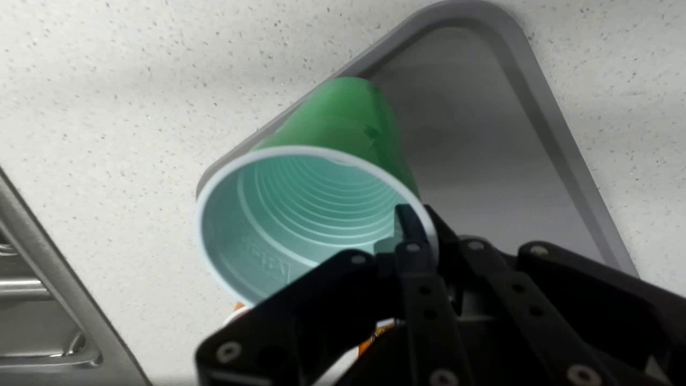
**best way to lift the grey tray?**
clear it first, then grip its raised edge

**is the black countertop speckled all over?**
it's speckled, but off-white, not black

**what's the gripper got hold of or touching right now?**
rim of a green plastic cup

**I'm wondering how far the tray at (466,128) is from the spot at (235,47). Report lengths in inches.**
7.5 inches

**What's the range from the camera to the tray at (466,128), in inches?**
12.5 inches

